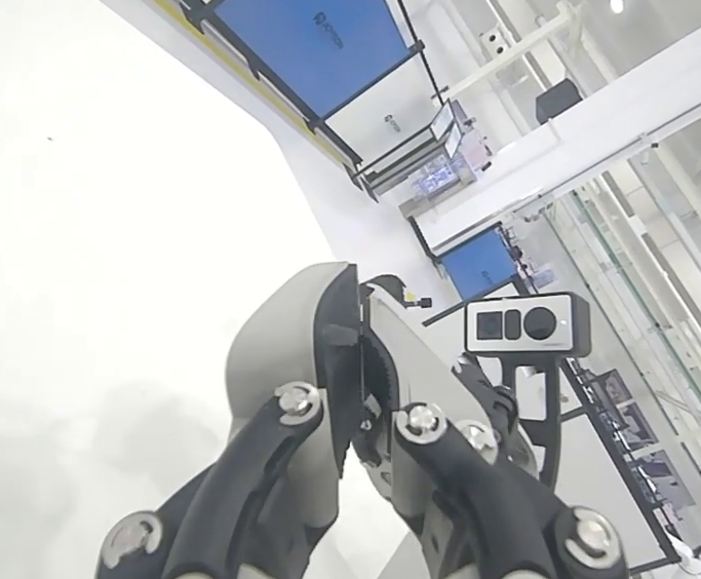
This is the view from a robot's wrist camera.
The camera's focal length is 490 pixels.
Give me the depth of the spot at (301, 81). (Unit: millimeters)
2845 mm
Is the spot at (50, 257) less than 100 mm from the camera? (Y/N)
N
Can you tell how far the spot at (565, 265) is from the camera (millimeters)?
5280 mm
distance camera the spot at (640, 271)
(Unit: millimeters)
4934 mm
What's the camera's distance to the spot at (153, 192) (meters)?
0.376 m
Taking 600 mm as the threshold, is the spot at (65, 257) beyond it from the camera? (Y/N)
N
